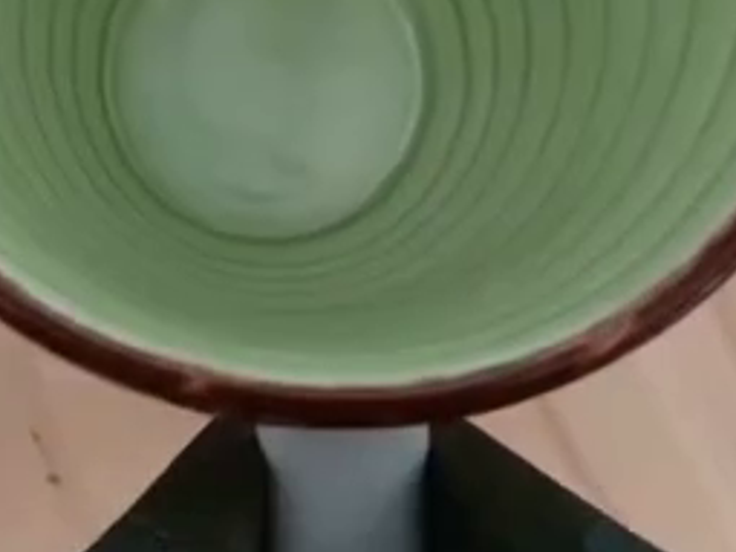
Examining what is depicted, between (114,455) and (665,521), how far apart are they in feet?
0.340

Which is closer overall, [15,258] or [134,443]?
[15,258]

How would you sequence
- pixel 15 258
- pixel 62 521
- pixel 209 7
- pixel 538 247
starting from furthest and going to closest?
pixel 62 521
pixel 209 7
pixel 538 247
pixel 15 258

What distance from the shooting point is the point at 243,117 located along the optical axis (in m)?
0.143

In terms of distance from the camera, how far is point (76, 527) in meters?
0.165

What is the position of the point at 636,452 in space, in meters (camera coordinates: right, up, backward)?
(0.049, -0.033, -0.182)

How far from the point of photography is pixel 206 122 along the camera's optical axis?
5.61 inches

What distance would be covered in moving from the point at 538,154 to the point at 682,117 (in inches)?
0.89

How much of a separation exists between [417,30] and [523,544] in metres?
0.089

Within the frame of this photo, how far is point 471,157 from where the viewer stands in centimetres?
12.2

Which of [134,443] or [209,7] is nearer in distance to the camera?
[209,7]

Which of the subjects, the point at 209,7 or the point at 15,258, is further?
the point at 209,7

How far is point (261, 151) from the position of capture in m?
0.144

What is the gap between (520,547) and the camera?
0.071 metres

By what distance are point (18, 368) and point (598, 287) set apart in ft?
0.397

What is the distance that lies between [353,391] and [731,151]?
3.7cm

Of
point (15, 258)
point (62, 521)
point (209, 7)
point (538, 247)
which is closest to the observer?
point (15, 258)

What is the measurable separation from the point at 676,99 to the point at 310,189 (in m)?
0.068

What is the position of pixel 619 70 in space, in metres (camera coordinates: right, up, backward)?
(0.025, 0.021, -0.098)

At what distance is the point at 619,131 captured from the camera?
0.095m

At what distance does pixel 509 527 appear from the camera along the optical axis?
7.4 centimetres

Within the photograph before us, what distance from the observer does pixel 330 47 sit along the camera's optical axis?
143 mm

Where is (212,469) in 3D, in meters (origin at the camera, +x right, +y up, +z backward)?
(-0.014, -0.017, -0.082)
